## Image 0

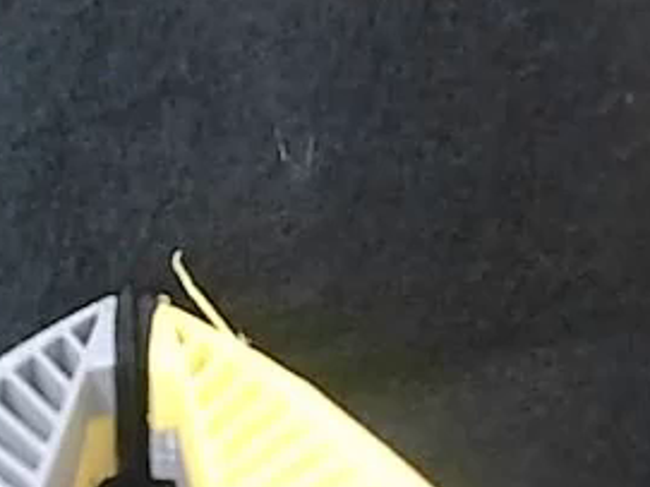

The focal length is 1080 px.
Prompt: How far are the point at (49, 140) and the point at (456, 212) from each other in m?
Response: 0.043 m

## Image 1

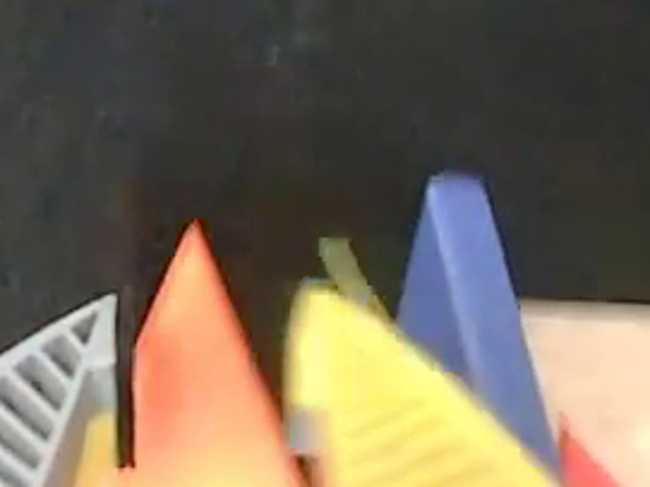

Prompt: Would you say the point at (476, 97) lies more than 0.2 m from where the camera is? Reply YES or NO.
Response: NO

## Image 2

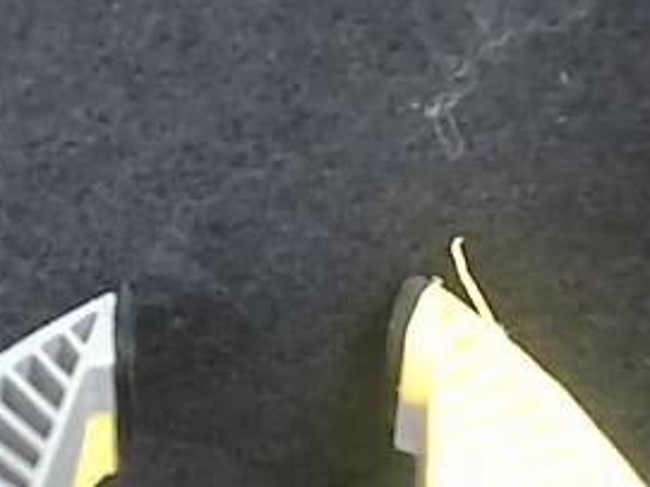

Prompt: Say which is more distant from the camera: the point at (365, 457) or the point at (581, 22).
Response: the point at (365, 457)

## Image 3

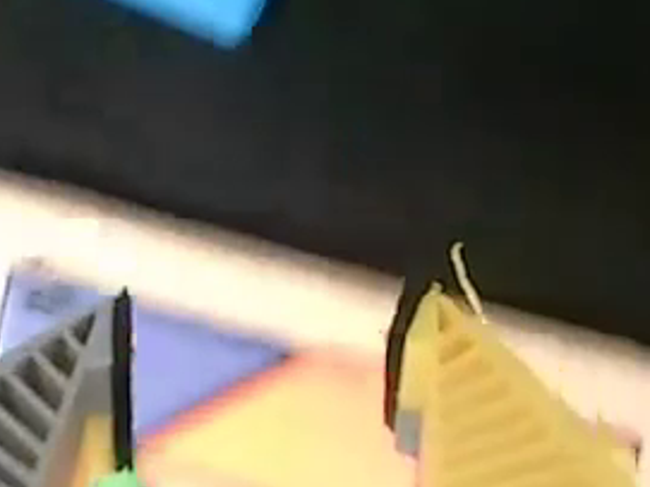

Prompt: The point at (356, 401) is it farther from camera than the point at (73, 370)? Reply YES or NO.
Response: YES

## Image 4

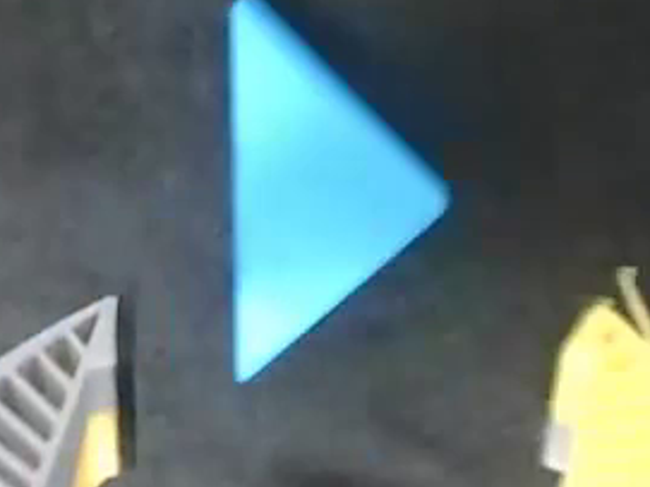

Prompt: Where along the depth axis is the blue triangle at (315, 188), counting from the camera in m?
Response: 0.138 m

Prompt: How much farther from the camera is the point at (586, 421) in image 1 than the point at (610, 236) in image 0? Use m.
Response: 0.024 m

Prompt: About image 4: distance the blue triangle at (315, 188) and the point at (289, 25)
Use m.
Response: 0.023 m

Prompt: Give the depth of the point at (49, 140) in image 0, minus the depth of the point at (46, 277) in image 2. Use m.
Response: -0.025 m

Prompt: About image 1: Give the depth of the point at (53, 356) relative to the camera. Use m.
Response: 0.112 m

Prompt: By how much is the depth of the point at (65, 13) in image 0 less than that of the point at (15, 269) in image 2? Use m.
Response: 0.026 m

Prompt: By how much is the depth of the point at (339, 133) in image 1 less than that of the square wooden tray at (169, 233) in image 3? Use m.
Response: 0.062 m

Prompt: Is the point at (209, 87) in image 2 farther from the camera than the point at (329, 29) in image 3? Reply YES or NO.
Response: NO

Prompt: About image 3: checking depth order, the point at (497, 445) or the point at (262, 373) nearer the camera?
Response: the point at (497, 445)

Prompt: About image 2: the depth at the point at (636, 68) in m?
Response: 0.128 m

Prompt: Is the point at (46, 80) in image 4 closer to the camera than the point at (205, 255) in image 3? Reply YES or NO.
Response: YES

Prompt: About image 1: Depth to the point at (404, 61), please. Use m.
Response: 0.126 m

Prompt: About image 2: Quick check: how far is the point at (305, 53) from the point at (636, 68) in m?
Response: 0.038 m

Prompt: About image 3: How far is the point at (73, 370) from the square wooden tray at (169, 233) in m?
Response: 0.074 m

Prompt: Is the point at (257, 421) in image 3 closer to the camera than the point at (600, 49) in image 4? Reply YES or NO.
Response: NO

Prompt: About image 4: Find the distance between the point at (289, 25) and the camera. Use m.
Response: 0.143 m

